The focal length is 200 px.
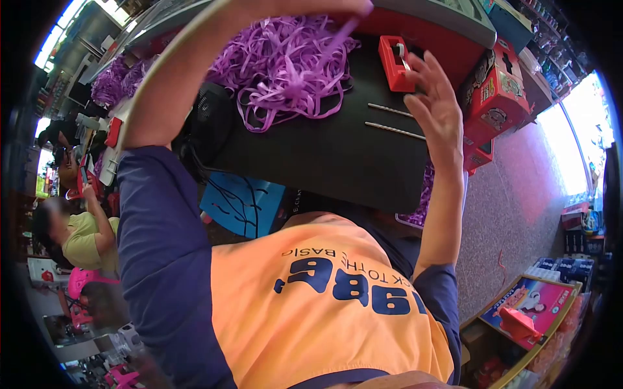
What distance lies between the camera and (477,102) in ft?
1.19

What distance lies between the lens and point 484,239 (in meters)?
1.02

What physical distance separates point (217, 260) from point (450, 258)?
1.194 ft

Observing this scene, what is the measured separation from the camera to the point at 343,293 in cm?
21.0

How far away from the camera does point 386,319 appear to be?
190 mm

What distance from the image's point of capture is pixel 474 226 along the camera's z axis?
1.03m

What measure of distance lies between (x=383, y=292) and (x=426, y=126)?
0.22 m

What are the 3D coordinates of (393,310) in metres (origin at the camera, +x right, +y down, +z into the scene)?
(0.100, 0.150, 0.208)

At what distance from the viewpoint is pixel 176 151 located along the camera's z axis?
39.0 centimetres

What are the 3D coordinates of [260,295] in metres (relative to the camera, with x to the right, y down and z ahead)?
(-0.052, 0.099, 0.169)

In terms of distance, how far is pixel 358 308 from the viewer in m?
0.19

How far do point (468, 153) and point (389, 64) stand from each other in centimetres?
47.0

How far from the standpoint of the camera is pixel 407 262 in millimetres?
575

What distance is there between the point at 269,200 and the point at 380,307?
0.63m

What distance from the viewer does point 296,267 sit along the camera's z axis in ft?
0.73

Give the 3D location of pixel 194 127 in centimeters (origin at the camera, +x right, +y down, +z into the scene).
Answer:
(-28.9, -15.7, 39.8)
